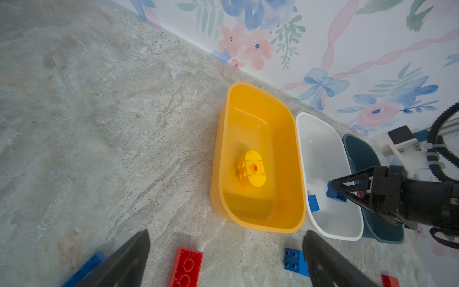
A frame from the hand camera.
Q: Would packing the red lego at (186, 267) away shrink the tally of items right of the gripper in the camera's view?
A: No
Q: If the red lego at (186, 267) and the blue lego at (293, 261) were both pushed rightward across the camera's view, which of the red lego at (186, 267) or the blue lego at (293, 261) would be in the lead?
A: The blue lego
